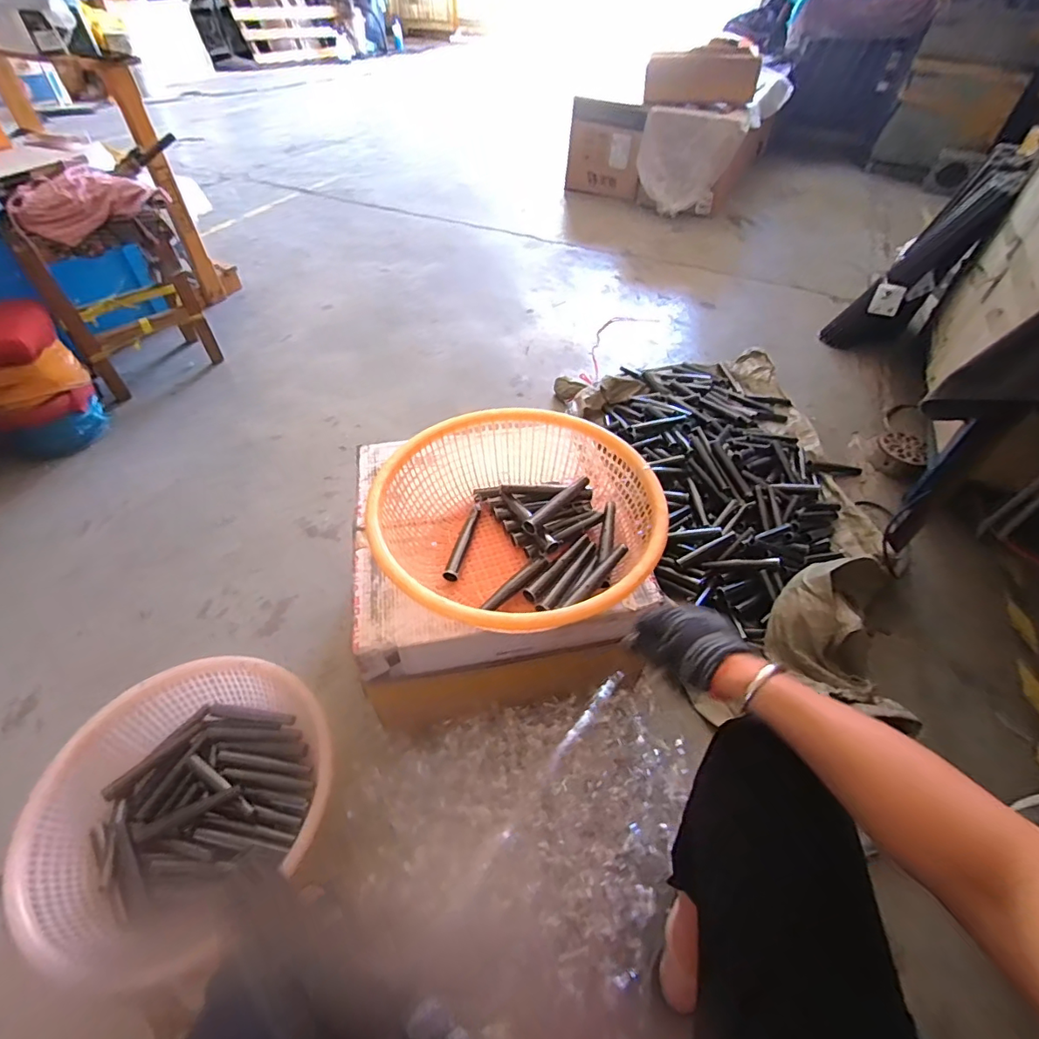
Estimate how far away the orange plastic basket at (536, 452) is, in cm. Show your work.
Edge pixels: (365, 520), (668, 520)
Actual size ≈ 45.5 cm
Apparent size = 668 − 365 = 303 px
Focal length ≈ 510 px
Depth = focal length × actual size / apparent size = 510 × 45.5 / 303 = 76.6 cm
